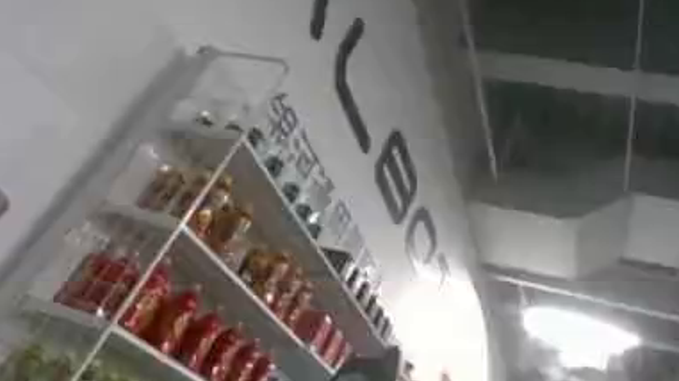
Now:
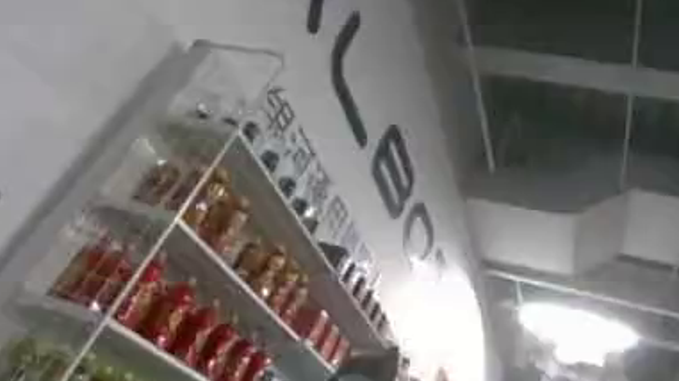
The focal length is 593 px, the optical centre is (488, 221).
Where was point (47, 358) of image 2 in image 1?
[53, 365]
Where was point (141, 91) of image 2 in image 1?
[146, 98]
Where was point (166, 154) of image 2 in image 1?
[171, 160]
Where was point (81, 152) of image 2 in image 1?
[86, 158]
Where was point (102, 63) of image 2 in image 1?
[107, 70]
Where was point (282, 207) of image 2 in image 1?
[286, 212]
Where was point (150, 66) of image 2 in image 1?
[155, 73]
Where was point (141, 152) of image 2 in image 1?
[146, 158]
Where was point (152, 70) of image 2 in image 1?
[157, 77]
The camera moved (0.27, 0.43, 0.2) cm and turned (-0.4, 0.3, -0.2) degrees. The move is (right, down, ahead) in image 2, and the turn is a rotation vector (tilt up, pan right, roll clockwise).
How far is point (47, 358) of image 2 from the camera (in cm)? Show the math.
Match in image 1: (53, 365)
Lens distortion: small
Corrected for the turn = (53, 365) rotated by (0.4, -0.3, 0.2) degrees = (48, 360)
Shift in y = 360 − 358 = 2 px, too small to triangulate
Depth by eye ≈ 146.7 cm
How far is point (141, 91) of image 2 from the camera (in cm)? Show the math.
Match in image 1: (146, 98)
Lens distortion: small
Corrected for the turn = (146, 98) rotated by (0.4, -0.3, 0.2) degrees = (142, 92)
Shift in x = 142 − 141 = 1 px, too small to triangulate
Depth by eye ≈ 186.3 cm
